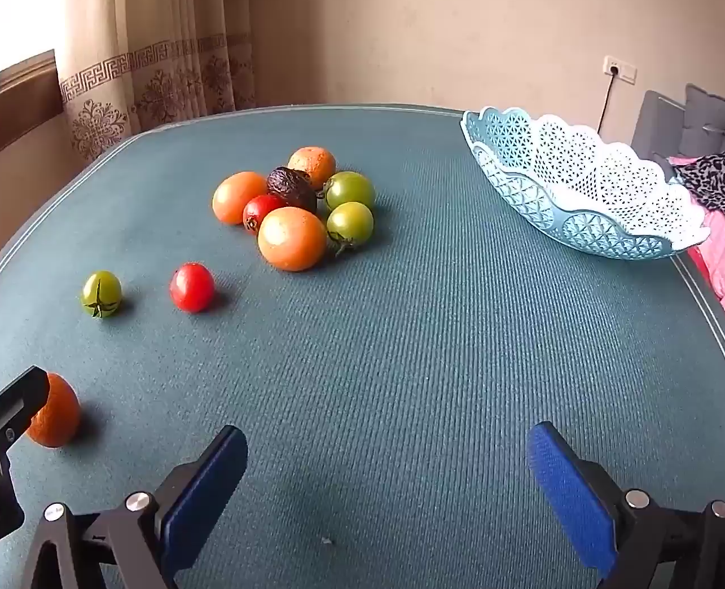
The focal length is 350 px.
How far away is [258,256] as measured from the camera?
0.709 feet

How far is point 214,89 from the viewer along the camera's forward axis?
3.025 ft

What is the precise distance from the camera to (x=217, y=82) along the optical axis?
91.3 centimetres

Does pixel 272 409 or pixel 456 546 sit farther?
pixel 272 409

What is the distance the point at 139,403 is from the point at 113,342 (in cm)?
5.3

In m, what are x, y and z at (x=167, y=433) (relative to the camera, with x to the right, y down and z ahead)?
(-0.091, 0.061, 0.133)

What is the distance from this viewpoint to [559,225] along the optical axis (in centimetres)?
18.4

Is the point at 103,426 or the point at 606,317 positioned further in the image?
the point at 606,317

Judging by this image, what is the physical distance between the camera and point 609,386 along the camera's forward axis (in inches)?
5.44

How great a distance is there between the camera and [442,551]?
97 millimetres

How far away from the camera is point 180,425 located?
13.5 centimetres

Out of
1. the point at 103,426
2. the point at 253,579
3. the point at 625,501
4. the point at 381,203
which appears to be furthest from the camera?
the point at 381,203

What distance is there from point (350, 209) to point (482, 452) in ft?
0.503

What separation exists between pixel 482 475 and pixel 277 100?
5.134 ft

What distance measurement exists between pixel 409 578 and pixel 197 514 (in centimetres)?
7.7

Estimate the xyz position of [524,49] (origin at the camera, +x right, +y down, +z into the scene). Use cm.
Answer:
(62.2, -102.0, 103.6)

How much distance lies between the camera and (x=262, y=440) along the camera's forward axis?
132 millimetres

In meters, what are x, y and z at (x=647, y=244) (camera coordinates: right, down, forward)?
(0.160, -0.034, 0.146)

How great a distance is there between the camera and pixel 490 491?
0.112 meters

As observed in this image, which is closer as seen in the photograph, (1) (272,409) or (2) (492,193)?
(1) (272,409)

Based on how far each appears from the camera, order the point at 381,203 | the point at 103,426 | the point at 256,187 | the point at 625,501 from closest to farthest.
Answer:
the point at 625,501 → the point at 103,426 → the point at 256,187 → the point at 381,203

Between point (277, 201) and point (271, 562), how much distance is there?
20.4cm

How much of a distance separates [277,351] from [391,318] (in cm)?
6.0
